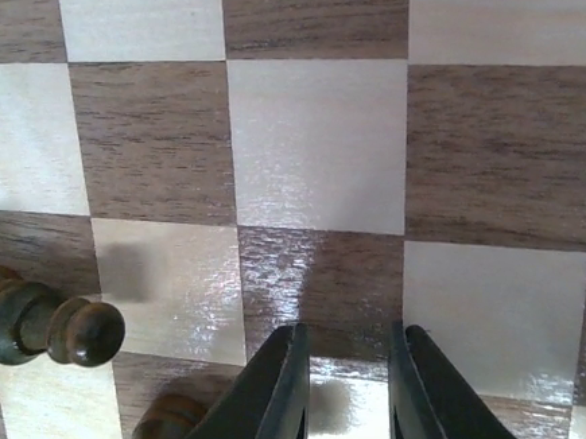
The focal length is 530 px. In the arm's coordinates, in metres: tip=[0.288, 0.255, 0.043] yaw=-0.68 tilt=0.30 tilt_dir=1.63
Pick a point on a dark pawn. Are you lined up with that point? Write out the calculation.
Dark pawn: at (173, 416)
Where the gripper would land: (352, 347)
Error right in the image: about -0.037 m
Error up in the image: about -0.018 m
Image right, in the arm's axes = (cos(yaw), sin(yaw)) = (cos(-0.68), sin(-0.68)) = (0.778, -0.629)
Image up, in the arm's axes = (-sin(yaw), cos(yaw)) = (0.629, 0.778)
Move = error right * image right + error up * image up = -0.037 * (0.778, -0.629) + (-0.018) * (0.629, 0.778) = (-0.040, 0.009) m
New position = tip + move = (0.288, 0.255) + (-0.040, 0.009) = (0.248, 0.264) m
Length of the move = sqrt((-0.040)^2 + 0.009^2) = 0.041 m
Lined up (within 0.02 m)? 0.041 >= 0.02, so no
